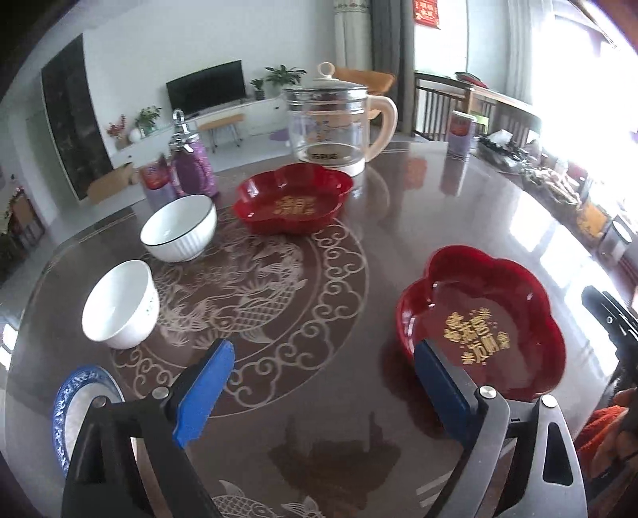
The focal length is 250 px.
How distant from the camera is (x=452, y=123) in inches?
18.95

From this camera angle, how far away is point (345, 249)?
310mm

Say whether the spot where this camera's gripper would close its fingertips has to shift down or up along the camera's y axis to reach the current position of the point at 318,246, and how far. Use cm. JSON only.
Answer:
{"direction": "up", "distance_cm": 7.0}

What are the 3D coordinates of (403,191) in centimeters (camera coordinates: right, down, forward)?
(14.4, -14.5, 40.3)

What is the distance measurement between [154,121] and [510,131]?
4.25 meters

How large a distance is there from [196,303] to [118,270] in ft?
0.40

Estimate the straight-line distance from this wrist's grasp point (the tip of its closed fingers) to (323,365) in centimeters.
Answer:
9.4

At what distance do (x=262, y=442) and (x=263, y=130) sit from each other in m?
2.88

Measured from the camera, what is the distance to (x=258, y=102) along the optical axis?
2.11 metres

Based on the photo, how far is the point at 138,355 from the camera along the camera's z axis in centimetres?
21.5

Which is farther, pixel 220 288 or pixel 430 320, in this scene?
pixel 220 288

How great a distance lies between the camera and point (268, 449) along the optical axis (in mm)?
160

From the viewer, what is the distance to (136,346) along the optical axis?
222 millimetres

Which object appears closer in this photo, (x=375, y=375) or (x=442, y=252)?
(x=375, y=375)

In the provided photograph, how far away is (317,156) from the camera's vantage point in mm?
399

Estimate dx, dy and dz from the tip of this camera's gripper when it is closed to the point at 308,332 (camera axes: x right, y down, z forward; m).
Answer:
(-0.014, 0.022, 0.104)

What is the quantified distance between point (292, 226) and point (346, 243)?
0.242 ft

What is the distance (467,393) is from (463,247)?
20.2 cm

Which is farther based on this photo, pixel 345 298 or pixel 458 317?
pixel 345 298

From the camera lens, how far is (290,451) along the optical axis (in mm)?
159

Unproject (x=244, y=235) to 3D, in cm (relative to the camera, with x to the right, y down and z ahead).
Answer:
(-11.3, -5.5, 34.1)

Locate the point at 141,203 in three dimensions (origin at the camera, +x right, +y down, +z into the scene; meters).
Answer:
(-0.444, -0.173, 0.465)

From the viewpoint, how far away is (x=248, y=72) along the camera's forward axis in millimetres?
1923

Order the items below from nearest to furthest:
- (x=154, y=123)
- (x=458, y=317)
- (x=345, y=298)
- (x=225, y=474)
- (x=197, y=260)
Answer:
(x=225, y=474)
(x=458, y=317)
(x=345, y=298)
(x=197, y=260)
(x=154, y=123)

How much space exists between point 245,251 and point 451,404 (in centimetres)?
30.0

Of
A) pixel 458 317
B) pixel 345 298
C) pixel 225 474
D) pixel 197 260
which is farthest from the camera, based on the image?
pixel 197 260

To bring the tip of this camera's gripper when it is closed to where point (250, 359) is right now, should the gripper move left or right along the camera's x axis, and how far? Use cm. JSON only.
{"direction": "left", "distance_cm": 6.9}
